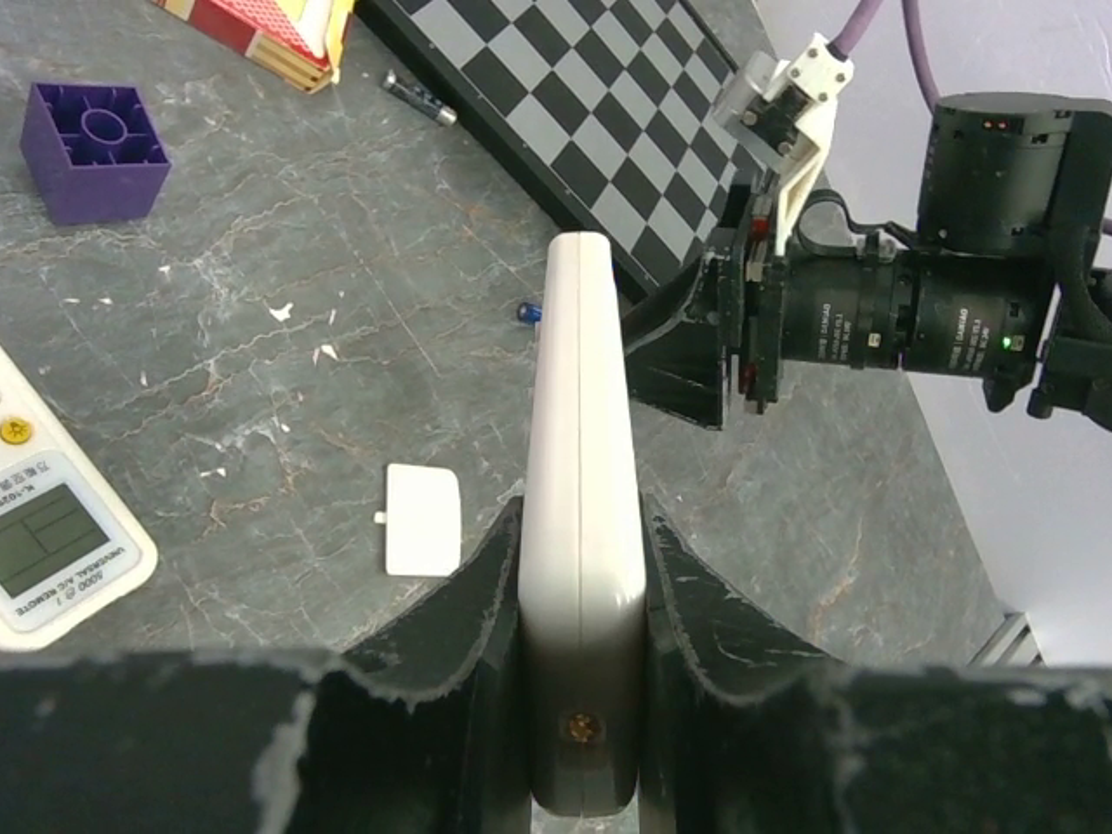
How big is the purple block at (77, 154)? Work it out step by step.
Actual size ~ 4.8 cm
Edges: (23, 154), (164, 154)
Size in pixels = 164 - 23 = 141 px
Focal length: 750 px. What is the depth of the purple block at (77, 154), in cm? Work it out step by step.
Depth = focal length * actual size / size in pixels = 750 * 4.8 / 141 = 25.5 cm
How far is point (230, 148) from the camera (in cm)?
32.8
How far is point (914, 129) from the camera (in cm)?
72.8
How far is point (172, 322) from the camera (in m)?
0.29
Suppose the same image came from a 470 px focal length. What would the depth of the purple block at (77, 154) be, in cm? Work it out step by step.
Depth = focal length * actual size / size in pixels = 470 * 4.8 / 141 = 16.0 cm
